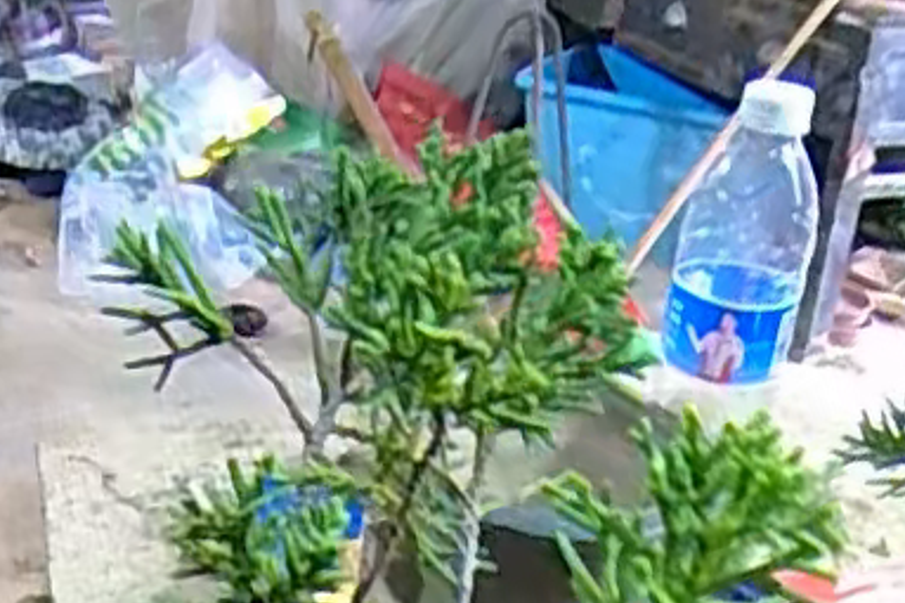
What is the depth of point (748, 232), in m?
0.63
